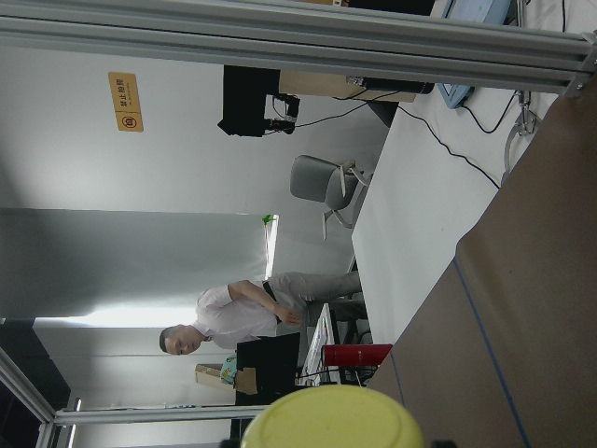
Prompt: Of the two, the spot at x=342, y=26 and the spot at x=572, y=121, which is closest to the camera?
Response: The spot at x=342, y=26 is closer to the camera.

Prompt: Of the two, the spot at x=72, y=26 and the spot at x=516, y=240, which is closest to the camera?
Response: The spot at x=72, y=26 is closer to the camera.

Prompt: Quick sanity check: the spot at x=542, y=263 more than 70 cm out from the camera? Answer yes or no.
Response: No

